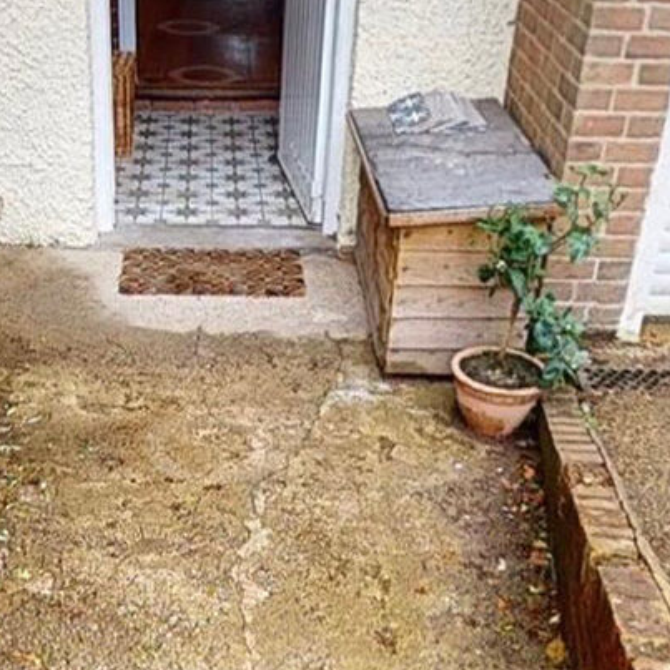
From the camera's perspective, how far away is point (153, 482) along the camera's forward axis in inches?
120

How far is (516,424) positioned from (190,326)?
123 cm

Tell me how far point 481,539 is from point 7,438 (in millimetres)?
1487

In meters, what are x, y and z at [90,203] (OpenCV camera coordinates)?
(-1.07, -0.58, 4.20)

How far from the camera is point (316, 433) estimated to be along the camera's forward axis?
11.0ft

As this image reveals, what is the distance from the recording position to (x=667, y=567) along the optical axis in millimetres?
2812

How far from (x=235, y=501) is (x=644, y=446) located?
1246 millimetres

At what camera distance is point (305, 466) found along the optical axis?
319 centimetres

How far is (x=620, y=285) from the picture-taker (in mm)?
3652

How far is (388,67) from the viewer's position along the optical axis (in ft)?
13.2

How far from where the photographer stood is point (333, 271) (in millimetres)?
4255

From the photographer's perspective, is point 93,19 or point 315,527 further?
point 93,19

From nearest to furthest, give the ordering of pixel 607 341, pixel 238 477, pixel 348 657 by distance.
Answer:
1. pixel 348 657
2. pixel 238 477
3. pixel 607 341

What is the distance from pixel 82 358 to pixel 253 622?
1.29 meters

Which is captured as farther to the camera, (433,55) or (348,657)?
(433,55)

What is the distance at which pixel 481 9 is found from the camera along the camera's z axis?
13.0ft

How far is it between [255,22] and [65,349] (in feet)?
14.8

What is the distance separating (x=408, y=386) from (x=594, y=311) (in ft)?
2.29

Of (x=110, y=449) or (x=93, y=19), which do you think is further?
(x=93, y=19)

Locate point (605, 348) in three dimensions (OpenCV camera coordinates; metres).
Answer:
(0.91, 0.03, 3.69)

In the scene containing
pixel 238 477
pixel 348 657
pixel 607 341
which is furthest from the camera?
pixel 607 341

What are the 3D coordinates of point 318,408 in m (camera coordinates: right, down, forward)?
(-0.07, 0.24, 3.45)

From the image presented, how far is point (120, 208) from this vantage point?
4.56m
